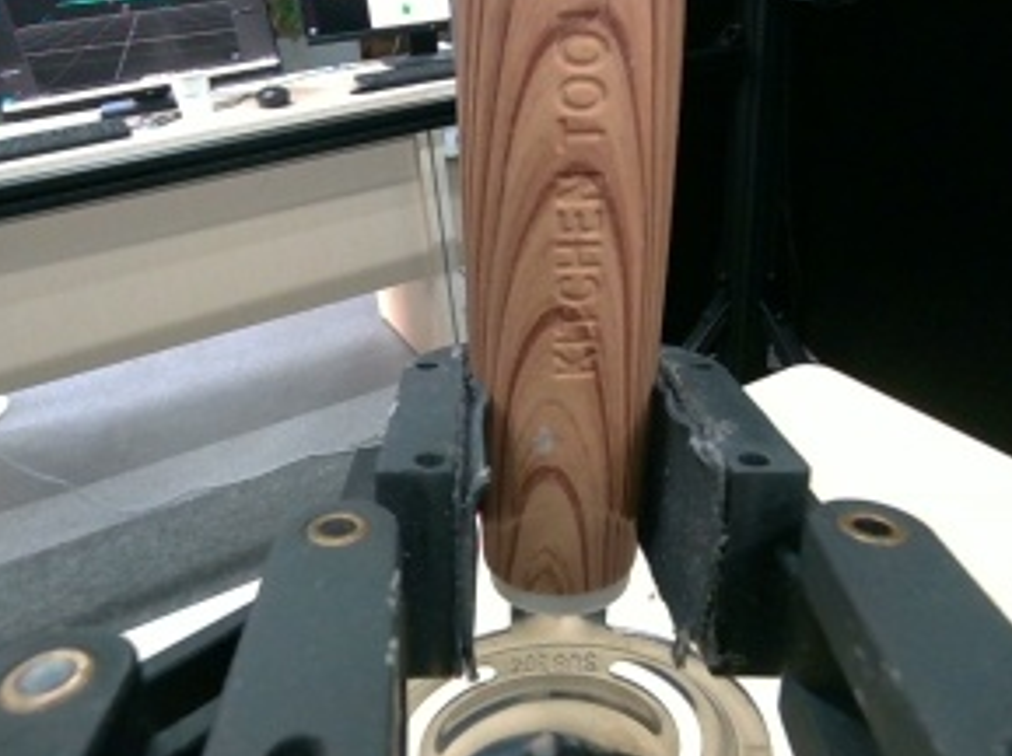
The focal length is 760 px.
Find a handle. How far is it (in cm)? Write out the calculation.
Pixel: (572, 250)
Edges: (467, 273), (667, 273)
Size in pixels = 667 - 467 = 200 px
Real size ~ 2.4 cm
Depth = focal length * real size / size in pixels = 760 * 2.4 / 200 = 9.1 cm
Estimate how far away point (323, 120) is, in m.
1.358
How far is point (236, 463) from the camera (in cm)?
206.4
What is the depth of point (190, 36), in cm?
195.6
